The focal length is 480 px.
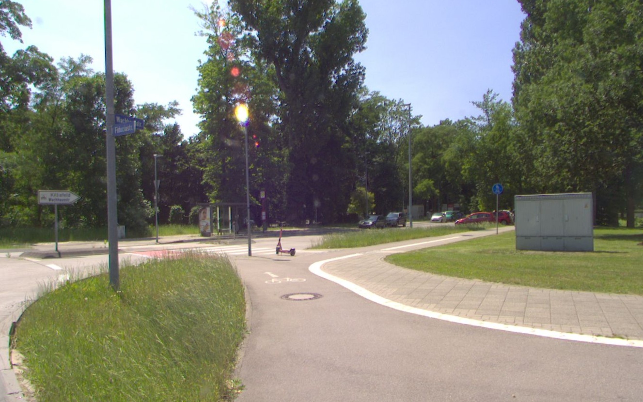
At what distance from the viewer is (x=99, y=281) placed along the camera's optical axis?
843 centimetres

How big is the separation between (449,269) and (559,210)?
218 inches

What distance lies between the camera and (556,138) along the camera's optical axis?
2342 centimetres

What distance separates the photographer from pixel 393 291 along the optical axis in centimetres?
867

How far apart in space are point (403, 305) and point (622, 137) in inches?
719

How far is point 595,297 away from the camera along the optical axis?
7648mm

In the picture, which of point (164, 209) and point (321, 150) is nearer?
point (164, 209)

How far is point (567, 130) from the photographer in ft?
73.7

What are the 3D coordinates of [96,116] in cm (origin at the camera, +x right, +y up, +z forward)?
(-1687, 609, 3437)

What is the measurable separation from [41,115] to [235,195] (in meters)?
17.4

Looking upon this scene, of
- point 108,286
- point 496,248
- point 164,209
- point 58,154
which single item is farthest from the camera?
point 164,209

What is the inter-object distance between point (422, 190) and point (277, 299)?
248ft

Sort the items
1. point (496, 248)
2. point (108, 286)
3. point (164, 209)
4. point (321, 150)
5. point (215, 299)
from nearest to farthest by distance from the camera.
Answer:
1. point (215, 299)
2. point (108, 286)
3. point (496, 248)
4. point (164, 209)
5. point (321, 150)

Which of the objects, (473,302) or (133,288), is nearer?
(473,302)

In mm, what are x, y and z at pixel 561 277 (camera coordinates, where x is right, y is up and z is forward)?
(4529, -1413, 9492)

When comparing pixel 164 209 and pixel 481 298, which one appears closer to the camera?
pixel 481 298

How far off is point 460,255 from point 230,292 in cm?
987

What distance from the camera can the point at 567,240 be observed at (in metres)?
14.6

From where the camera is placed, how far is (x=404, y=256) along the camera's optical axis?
14.7 m

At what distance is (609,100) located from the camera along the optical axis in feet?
74.2

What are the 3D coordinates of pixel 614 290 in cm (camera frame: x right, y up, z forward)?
(467, -139, 809)

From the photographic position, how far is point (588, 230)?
568 inches

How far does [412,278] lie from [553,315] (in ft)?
12.5
